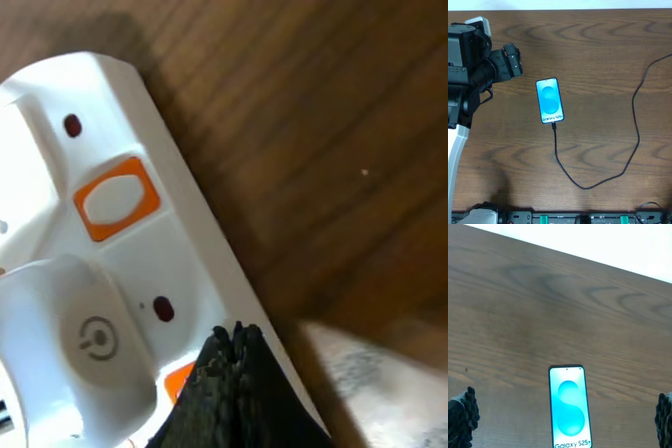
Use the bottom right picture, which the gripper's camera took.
[request] Where along the depth axis is the surface at x=548, y=335, counting from the camera?
[reply] about 0.437 m
[request] How far away from the viewer does the surface at x=621, y=303 sit?
[reply] about 0.515 m
[request] Estimate how far from the lens the surface at x=496, y=316 is.
[reply] about 0.423 m
[request] How far is the surface at x=455, y=353 located from the surface at x=527, y=290?
[reply] about 0.195 m
[request] How long would a straight line from the surface at x=636, y=362 to the surface at x=577, y=313 be?
[reply] about 0.180 m
[request] Is the distance from the camera to the surface at x=455, y=353 greater than the distance to the surface at x=527, y=290?
[reply] no
[request] What depth would a depth sensor at the camera report for the surface at x=577, y=313?
[reply] about 0.471 m
